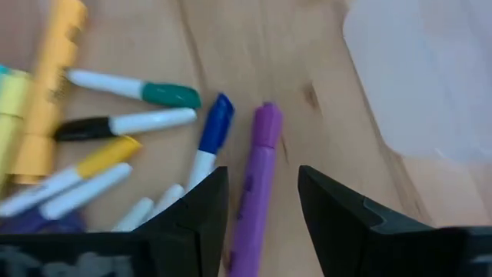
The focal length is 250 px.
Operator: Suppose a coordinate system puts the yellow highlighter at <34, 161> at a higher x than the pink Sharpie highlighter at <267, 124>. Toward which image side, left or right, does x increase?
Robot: Left
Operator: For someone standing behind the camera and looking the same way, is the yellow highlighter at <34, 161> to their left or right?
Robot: Left
